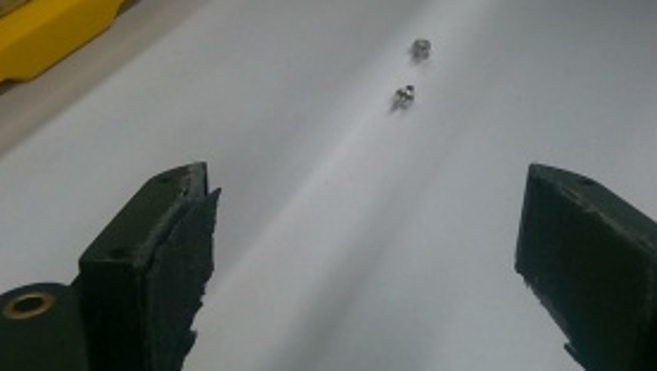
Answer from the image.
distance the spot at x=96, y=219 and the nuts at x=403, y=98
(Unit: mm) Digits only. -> 149
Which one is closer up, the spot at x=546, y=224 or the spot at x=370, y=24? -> spot at x=546, y=224
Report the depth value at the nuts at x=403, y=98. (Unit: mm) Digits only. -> 253
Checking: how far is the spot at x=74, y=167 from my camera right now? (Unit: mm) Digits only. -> 218
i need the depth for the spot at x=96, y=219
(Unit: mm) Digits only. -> 206
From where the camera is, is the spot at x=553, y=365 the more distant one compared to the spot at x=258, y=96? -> no
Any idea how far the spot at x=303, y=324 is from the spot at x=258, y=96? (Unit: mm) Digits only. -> 112
